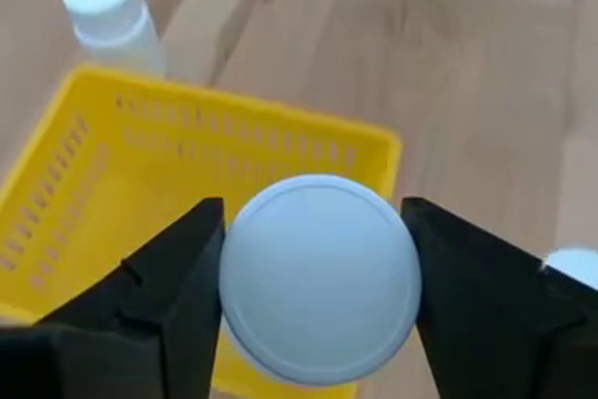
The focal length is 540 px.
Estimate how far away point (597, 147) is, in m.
0.28
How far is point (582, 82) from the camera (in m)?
0.30
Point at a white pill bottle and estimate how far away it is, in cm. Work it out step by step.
Position in the image: (107, 7)
Edge pixels: (77, 37), (149, 11)
Span in pixels = √((149 − 77)² + (37 − 11)²) = 77 px
Real span ≈ 3.8 cm
Depth = focal length × real span ÷ span in pixels = 540 × 3.8 ÷ 77 = 26.6 cm
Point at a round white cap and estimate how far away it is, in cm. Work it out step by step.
Position in the image: (319, 280)
Edge pixels: (320, 175), (320, 384)
Span in pixels = 384 − 175 = 209 px
Real span ≈ 3.7 cm
Depth = focal length × real span ÷ span in pixels = 540 × 3.7 ÷ 209 = 9.6 cm
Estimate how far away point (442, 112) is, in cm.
29.4
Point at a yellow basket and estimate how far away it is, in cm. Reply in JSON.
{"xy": [143, 147], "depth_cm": 28.0}
